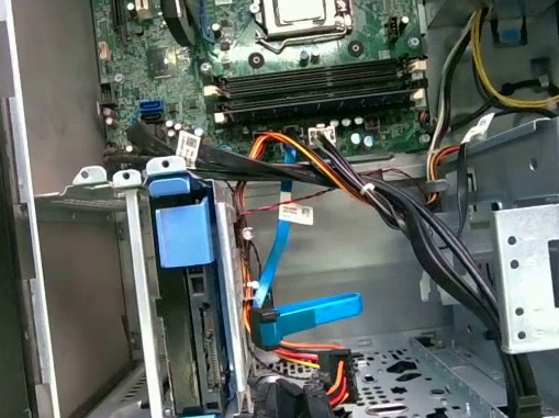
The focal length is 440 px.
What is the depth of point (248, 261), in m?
0.275
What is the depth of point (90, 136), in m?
0.305
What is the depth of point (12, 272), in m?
0.175
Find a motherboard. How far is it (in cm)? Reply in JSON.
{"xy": [222, 52], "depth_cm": 32.7}
